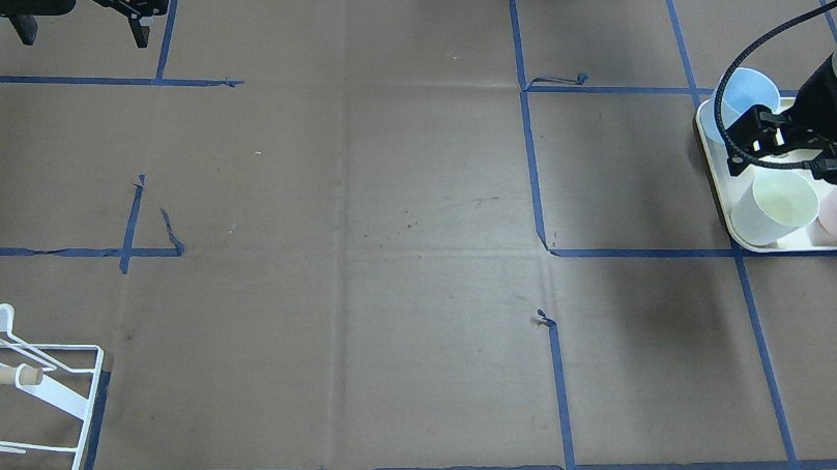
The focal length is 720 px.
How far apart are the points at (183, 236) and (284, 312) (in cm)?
15.6
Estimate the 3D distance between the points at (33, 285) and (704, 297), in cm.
77.3
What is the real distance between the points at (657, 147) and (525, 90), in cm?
18.7
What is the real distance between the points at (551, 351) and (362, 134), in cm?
35.4
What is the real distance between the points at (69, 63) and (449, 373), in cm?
63.8
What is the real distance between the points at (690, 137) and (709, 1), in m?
0.26
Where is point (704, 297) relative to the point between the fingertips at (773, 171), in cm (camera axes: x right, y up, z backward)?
-4.6, -15.1, -6.7
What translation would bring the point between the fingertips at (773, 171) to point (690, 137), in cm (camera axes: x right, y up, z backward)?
-2.0, 3.9, -17.4
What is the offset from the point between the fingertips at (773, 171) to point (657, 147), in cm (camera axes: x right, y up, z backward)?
-6.6, 2.5, -16.7
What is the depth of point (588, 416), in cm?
77.3
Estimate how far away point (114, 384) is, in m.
0.77
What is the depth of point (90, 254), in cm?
83.5
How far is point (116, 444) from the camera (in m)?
0.74
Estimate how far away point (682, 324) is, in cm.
83.2
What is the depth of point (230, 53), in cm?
98.9
